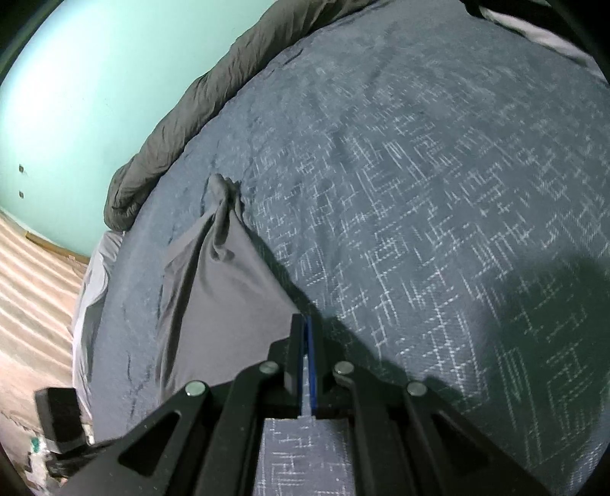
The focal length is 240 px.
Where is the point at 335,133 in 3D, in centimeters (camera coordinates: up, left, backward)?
(12.2, -3.1, -19.8)

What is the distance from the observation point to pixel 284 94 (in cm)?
34.5

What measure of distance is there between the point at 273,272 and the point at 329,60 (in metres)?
0.390

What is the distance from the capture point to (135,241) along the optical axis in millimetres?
727

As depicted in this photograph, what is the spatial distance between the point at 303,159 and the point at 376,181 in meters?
0.093

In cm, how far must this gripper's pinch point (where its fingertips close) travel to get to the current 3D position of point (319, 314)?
1.3

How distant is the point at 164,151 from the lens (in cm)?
76.0

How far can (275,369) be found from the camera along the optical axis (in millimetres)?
76

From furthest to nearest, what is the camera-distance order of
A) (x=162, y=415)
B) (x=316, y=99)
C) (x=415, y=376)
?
(x=316, y=99), (x=415, y=376), (x=162, y=415)

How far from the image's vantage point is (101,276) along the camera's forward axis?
38.84 inches

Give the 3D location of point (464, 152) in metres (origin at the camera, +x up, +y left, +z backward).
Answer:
(0.068, -0.100, -0.108)

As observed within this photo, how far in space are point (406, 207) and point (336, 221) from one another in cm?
5.0

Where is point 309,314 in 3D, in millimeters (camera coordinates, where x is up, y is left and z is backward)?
(-32, -4, -142)

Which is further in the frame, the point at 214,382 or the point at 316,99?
the point at 316,99

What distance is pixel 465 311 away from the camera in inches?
3.21

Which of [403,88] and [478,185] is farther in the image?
[403,88]

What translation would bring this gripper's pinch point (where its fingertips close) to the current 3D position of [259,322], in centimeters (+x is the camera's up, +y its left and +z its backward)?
(-0.5, 3.1, -2.6)

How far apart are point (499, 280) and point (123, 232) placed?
1720 millimetres

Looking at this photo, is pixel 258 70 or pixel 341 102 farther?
pixel 258 70

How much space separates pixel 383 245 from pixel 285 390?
9.2 cm

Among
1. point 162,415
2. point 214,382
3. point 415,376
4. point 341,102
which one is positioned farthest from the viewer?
point 341,102

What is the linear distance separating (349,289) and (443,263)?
5.3 centimetres

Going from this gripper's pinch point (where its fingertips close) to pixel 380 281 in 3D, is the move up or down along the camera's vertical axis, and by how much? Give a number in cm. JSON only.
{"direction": "up", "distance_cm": 2.6}

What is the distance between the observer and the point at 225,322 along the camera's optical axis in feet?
0.594

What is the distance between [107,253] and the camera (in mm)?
1096

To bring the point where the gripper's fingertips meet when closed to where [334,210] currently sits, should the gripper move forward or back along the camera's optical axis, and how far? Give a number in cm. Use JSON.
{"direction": "forward", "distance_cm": 3.4}

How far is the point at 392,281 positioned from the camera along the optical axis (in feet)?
0.371
